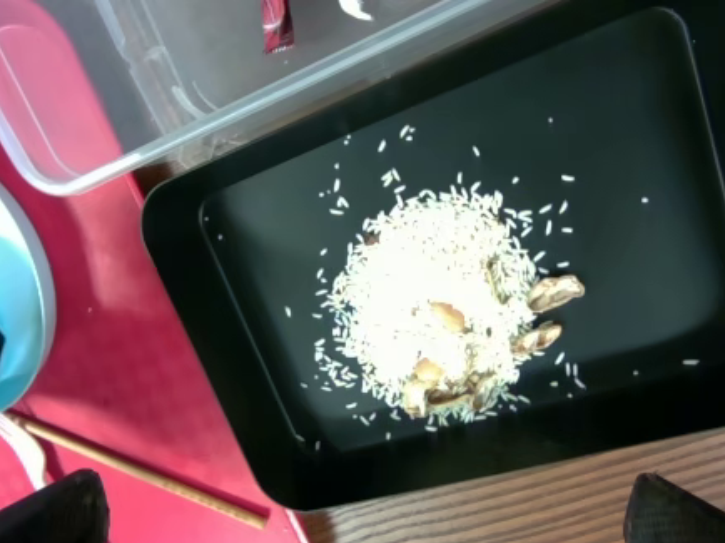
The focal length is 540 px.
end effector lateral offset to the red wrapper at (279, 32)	Left: 4.0 centimetres.
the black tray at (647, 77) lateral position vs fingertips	Right: 12.2 centimetres.
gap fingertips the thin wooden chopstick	29.3 centimetres.
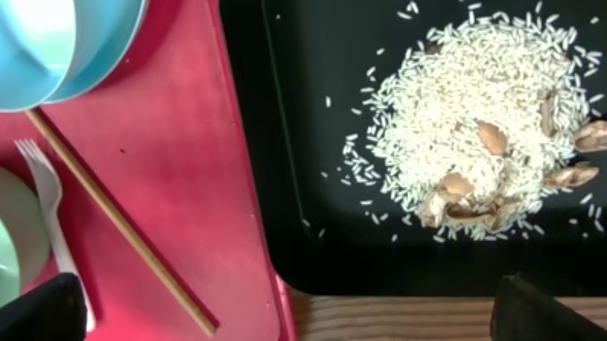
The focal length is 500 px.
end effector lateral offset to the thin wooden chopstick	Left: 12.3 centimetres.
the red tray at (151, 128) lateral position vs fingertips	Left: 8.9 centimetres.
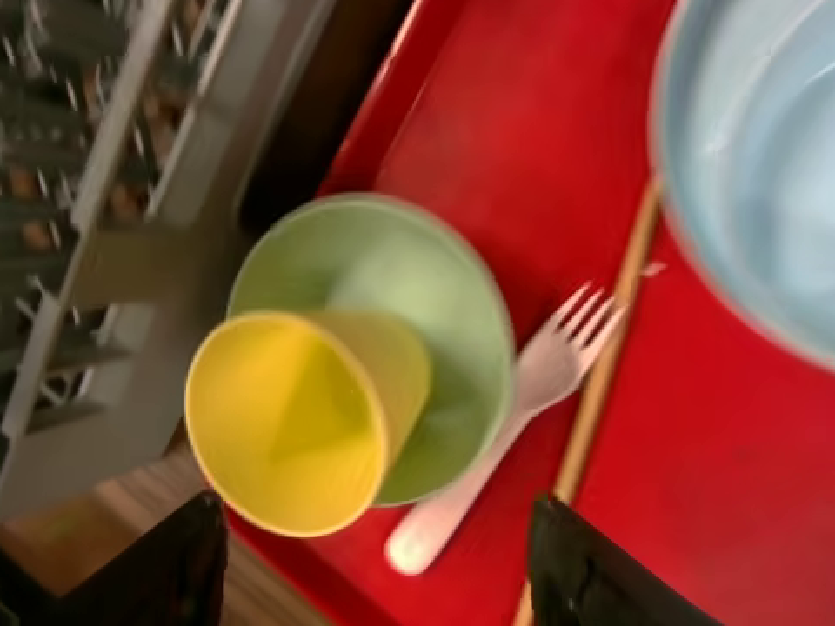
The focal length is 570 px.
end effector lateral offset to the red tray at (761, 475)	Right: 14.6 centimetres.
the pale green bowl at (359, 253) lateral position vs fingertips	Left: 0.8 centimetres.
